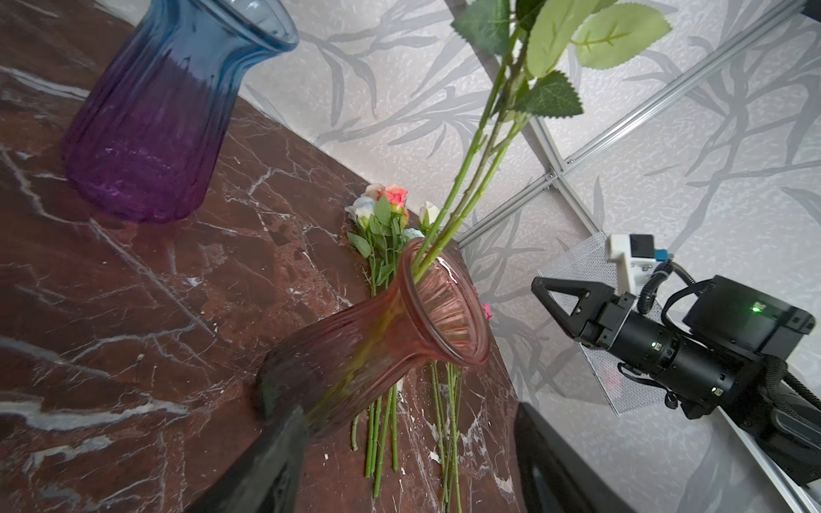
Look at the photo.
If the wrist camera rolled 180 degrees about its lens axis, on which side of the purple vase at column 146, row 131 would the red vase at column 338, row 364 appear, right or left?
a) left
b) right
a
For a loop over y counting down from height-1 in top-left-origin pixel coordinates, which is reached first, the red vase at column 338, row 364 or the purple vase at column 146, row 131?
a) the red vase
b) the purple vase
a
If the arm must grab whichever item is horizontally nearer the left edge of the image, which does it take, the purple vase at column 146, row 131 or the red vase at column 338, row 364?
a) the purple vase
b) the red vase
a
